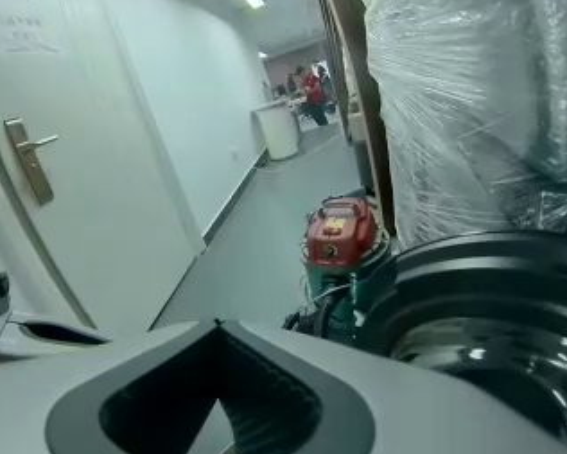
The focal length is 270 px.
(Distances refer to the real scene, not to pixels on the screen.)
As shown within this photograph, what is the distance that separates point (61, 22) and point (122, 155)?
2.466 feet

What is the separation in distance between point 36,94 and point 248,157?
2.59 m

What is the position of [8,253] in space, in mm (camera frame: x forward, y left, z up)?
(630, 912, -126)

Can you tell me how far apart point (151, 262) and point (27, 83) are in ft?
3.45

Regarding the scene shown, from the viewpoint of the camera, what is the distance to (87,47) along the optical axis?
3.098 ft

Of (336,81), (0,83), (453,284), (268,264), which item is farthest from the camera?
(336,81)

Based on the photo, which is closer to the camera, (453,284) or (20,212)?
(453,284)

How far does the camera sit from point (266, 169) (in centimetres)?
331.2

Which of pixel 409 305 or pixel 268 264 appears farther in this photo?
pixel 268 264

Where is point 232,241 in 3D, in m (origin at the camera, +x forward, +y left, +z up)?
(1.918, 0.362, -0.107)

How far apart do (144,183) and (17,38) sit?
950mm

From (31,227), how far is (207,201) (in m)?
1.39

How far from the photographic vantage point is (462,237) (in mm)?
272

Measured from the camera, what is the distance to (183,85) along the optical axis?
190.9cm

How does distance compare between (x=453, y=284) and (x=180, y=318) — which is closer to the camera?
(x=453, y=284)

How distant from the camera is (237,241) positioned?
190.0 cm

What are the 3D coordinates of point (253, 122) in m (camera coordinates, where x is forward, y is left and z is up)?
(3.602, 0.385, 1.459)

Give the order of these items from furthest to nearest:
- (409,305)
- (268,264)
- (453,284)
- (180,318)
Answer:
(268,264)
(180,318)
(409,305)
(453,284)

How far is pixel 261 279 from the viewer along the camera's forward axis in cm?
148.2

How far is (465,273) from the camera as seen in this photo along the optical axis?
26.0cm

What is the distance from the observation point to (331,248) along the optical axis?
867 mm

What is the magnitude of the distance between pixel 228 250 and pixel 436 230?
142.2 centimetres

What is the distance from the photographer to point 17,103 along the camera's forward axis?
621 millimetres
